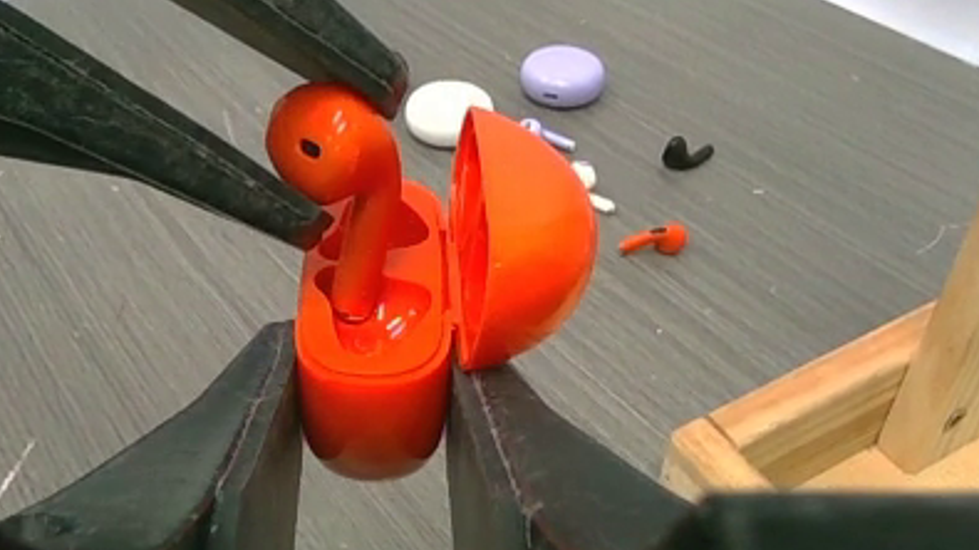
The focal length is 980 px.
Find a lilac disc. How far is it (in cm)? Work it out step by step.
Pixel: (563, 78)
Opposite edges: (521, 76), (603, 76)
Span in the image = 603 − 521 = 82 px
Physical span ≈ 4.7 cm
Distance from the camera = focal length × physical span ÷ span in the image = 980 × 4.7 ÷ 82 = 56.2 cm
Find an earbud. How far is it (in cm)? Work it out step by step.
Pixel: (333, 144)
Opposite edges: (304, 85), (382, 269)
Span in the image = √((382 − 304)² + (269 − 85)²) = 200 px
Physical span ≈ 2.6 cm
Distance from the camera = focal length × physical span ÷ span in the image = 980 × 2.6 ÷ 200 = 12.7 cm
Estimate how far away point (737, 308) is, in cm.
43.2
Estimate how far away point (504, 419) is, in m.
0.10
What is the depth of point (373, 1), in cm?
68.3
